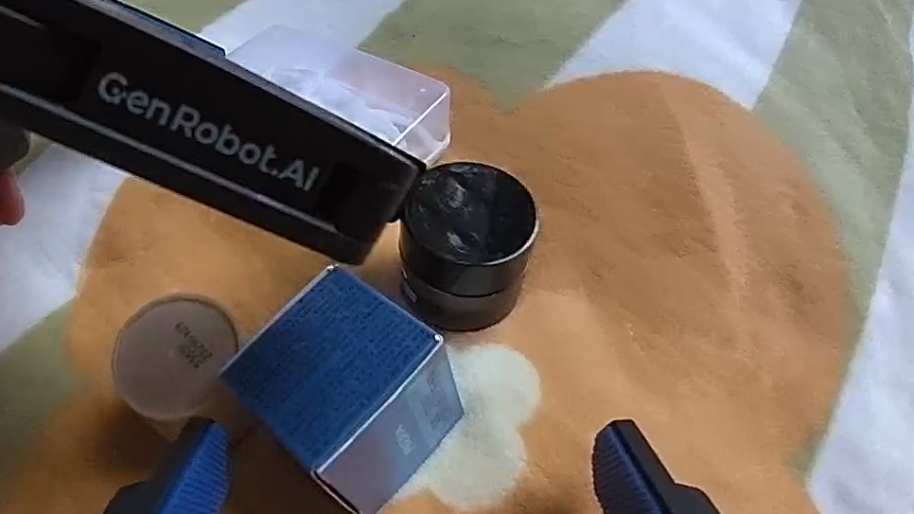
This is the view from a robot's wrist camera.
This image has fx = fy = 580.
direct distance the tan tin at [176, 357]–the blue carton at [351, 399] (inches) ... 1.9
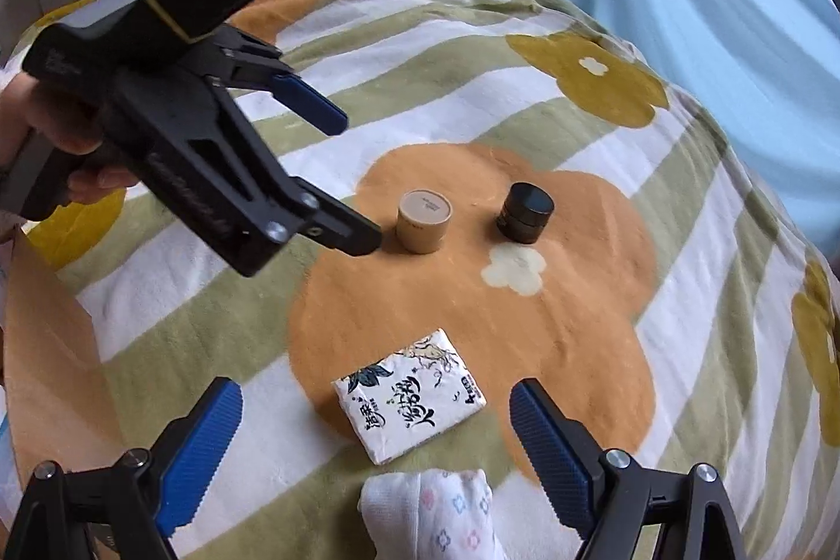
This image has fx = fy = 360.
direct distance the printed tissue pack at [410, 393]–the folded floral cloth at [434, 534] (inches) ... 2.7
